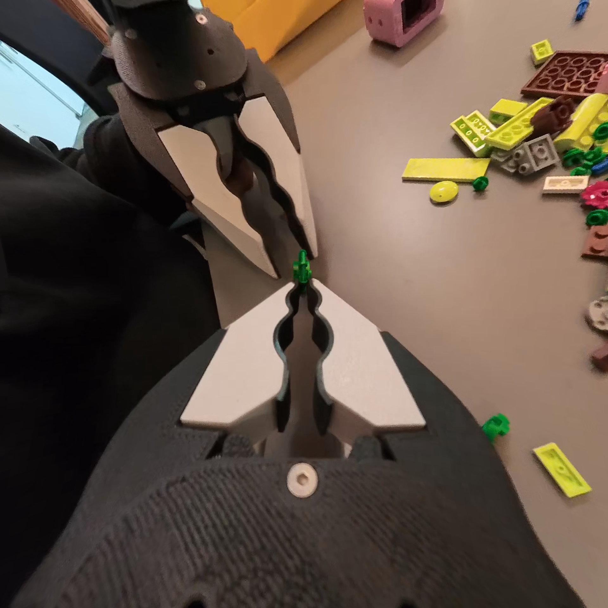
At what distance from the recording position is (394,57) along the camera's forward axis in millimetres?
231

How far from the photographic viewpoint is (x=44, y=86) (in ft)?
10.607

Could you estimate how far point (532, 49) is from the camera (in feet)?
0.548

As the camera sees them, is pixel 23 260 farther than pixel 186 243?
No

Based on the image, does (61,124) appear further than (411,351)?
Yes

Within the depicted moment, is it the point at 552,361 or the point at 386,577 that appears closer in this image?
the point at 386,577

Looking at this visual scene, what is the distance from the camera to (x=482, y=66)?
185 mm

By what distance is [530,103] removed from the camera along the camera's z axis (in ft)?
0.523

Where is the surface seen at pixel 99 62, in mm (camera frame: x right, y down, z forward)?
(-560, -661, 699)

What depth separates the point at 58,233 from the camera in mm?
191

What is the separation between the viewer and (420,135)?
0.187m

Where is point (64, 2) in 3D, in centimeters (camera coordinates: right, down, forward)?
(-99.7, -125.6, 106.1)

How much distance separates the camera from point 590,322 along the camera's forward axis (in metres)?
0.111

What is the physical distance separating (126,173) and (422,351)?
0.986 feet

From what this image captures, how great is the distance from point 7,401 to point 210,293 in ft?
0.449

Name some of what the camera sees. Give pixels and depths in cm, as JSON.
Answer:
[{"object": "small lime plate", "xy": [562, 472], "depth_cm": 9.6}]

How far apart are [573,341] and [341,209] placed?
15.0 cm

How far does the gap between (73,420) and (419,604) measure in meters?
0.199
